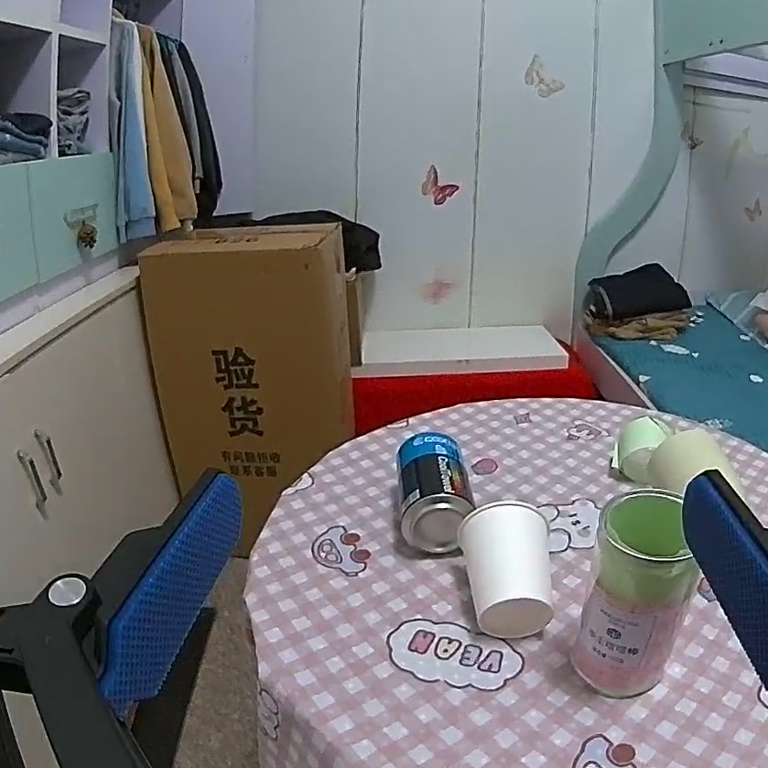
Question: Taking x to grow rightward, would the offset dx = x_object - x_centre for the white paper cup be positive or negative?
Answer: positive

Question: A gripper sweeps horizontally across the image from the right edge to the left edge. Which does it pass first, the white paper cup or the pale green cups?
Answer: the pale green cups

